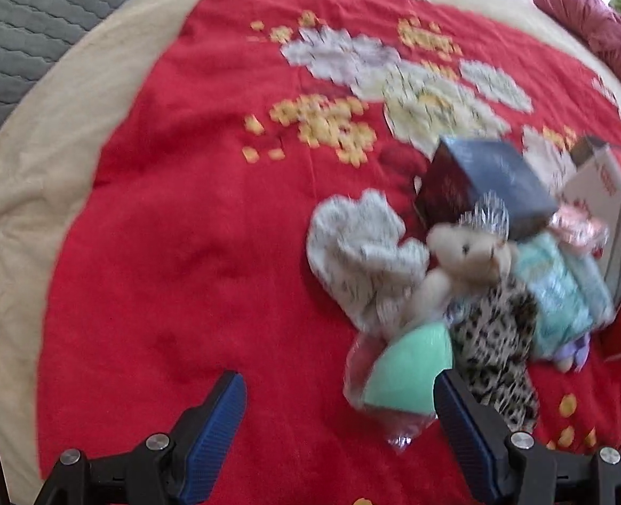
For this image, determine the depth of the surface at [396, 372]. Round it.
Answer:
0.15 metres.
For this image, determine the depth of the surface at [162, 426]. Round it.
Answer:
0.16 metres.
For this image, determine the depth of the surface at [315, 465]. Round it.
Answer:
0.16 metres.
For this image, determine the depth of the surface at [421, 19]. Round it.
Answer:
0.42 metres.
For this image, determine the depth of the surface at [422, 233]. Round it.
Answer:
0.24 metres.
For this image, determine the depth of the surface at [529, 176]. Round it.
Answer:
0.20 metres.
